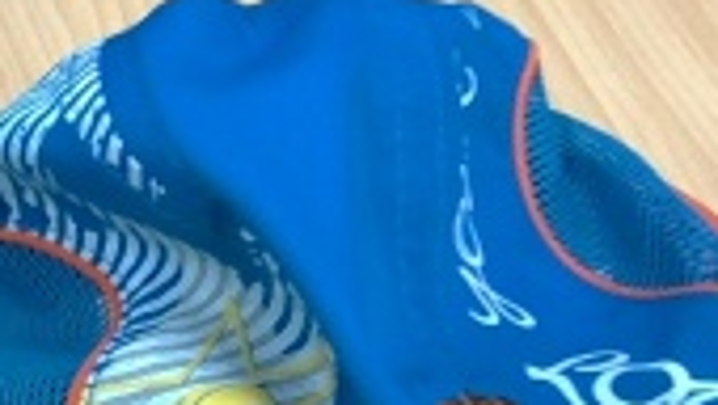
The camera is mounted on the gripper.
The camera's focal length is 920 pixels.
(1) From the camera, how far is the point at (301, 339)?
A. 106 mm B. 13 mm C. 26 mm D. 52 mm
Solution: A
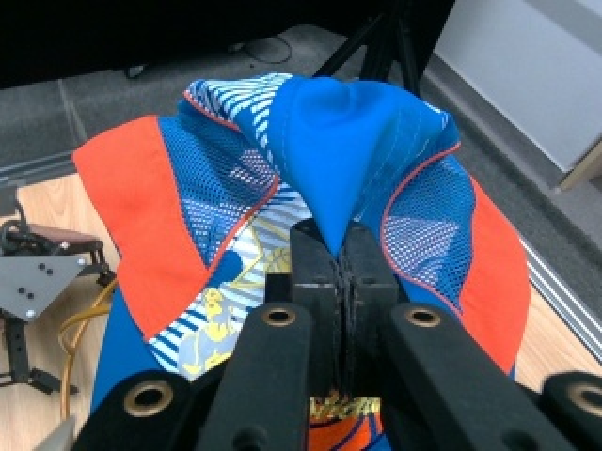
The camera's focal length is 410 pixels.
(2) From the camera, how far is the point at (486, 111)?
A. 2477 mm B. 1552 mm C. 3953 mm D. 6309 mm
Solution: B
